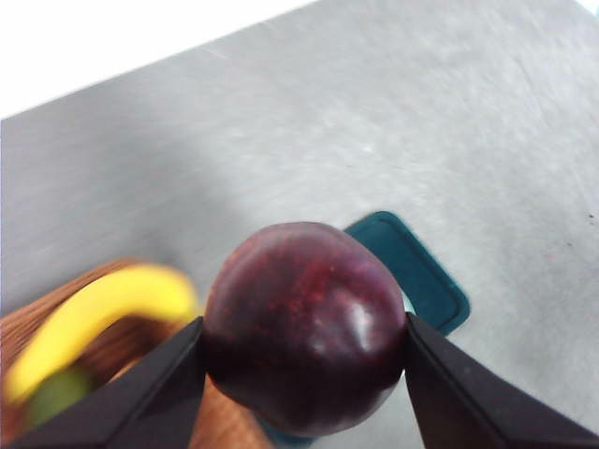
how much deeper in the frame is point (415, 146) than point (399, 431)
approximately 6.4 inches
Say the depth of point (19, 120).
approximately 21.2 inches
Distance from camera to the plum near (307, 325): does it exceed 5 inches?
nope
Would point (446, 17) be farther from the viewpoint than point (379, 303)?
yep
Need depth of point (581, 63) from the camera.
approximately 28.0 inches
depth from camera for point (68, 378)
approximately 14.2 inches
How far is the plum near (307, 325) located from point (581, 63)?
approximately 32.4 inches
